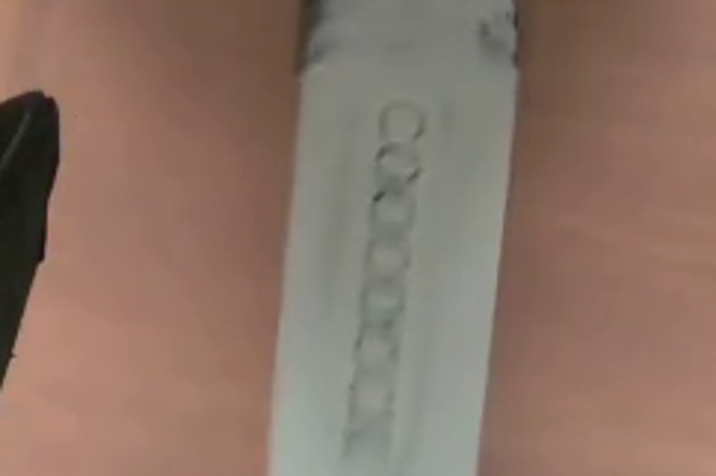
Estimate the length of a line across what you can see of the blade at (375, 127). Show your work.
Physical size ≈ 4.7 cm
Endpoints: (299, 121), (509, 138)
Size in the image = √((509 - 299)² + (138 - 121)²) = 211 px
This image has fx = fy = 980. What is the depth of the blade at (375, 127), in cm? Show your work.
Distance from the camera = focal length · physical size / size in the image = 980 · 4.7 / 211 = 21.8 cm
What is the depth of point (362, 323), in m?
0.21
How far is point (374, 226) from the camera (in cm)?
21.2
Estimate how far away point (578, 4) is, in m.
0.24
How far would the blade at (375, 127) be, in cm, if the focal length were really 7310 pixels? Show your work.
Distance from the camera = focal length · physical size / size in the image = 7310 · 4.7 / 211 = 162.8 cm
